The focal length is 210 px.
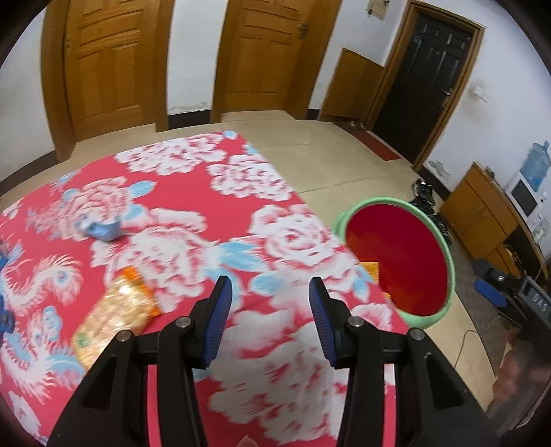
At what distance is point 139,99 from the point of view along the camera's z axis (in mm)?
1203

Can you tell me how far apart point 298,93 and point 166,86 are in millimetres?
1269

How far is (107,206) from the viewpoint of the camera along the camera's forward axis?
0.668 feet

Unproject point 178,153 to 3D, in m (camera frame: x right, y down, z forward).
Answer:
(-0.148, -0.117, 0.294)

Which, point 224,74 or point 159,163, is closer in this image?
point 159,163

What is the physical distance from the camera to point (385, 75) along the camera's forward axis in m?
1.732

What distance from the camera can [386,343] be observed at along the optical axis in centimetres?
6.6

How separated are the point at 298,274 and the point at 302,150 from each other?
1461 mm

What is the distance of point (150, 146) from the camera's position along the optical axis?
292 millimetres

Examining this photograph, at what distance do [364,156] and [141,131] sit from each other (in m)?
1.942

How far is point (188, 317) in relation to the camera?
77 millimetres

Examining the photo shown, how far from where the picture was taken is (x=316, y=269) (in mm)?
207

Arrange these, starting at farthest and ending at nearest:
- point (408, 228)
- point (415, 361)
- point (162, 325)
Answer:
point (408, 228) > point (162, 325) > point (415, 361)

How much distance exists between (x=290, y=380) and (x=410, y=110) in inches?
106.55

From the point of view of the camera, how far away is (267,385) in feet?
0.428

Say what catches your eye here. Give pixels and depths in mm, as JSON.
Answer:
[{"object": "crumpled blue scrap", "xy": [103, 230], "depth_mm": 169}, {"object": "red floral cloth", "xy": [179, 220], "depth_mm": 215}, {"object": "orange snack wrapper", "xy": [117, 316], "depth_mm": 120}]

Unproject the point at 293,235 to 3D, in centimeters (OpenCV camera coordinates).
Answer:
(2.2, 0.8, 23.2)

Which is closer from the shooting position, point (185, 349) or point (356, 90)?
point (185, 349)
